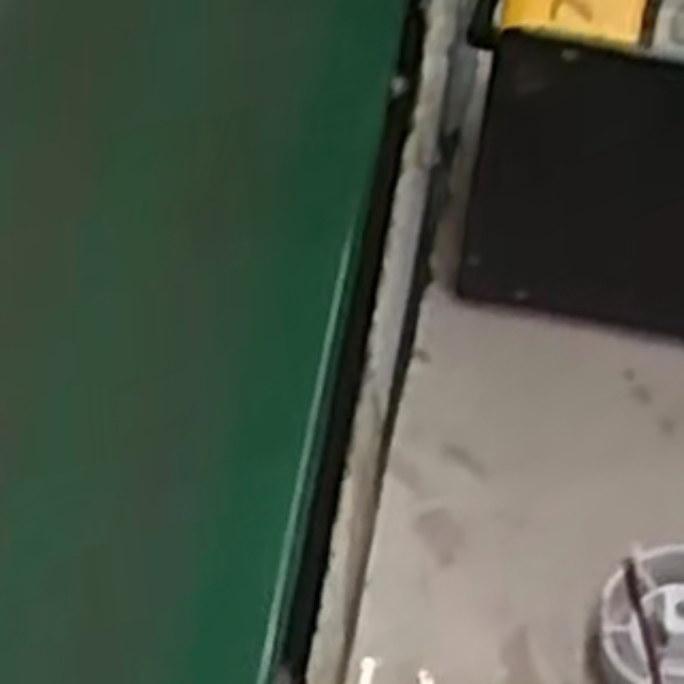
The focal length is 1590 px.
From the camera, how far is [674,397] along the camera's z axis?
59.3 cm

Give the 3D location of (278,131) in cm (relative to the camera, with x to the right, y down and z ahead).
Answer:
(-2.7, -8.8, 68.2)

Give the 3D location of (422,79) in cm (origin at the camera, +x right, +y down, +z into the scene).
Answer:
(3.5, -11.2, 69.5)

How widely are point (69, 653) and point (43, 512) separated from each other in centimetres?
5.8

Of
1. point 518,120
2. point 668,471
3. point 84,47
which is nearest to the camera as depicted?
point 518,120

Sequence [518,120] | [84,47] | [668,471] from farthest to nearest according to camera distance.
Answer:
[84,47]
[668,471]
[518,120]

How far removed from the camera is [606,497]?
1.863 feet

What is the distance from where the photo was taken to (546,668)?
533 millimetres

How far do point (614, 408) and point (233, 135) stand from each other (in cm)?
20.3

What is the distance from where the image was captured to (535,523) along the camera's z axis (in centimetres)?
55.8

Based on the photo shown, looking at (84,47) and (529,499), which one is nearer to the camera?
(529,499)

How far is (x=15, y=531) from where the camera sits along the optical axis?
56.3cm

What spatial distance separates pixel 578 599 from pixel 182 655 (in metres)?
0.138

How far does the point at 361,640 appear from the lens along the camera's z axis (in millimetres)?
533

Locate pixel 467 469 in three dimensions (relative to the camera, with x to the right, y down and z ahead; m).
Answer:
(0.045, 0.046, 0.571)

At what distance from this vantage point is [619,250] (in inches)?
22.35

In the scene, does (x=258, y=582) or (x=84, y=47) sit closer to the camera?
(x=258, y=582)

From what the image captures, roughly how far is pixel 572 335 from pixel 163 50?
0.225 metres

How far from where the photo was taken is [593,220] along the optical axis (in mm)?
559

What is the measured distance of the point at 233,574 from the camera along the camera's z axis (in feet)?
1.822

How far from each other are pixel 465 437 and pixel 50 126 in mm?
226

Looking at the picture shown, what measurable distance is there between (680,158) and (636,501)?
12.3cm
